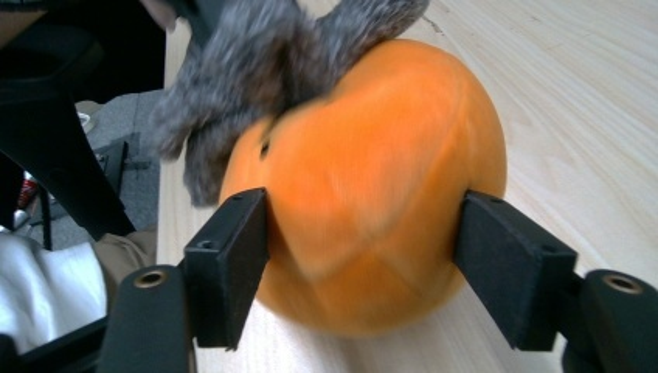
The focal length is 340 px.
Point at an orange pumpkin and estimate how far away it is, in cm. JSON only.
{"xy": [367, 163], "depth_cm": 8.4}
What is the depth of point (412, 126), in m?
0.086
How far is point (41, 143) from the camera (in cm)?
34.7
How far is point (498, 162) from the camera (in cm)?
10.3
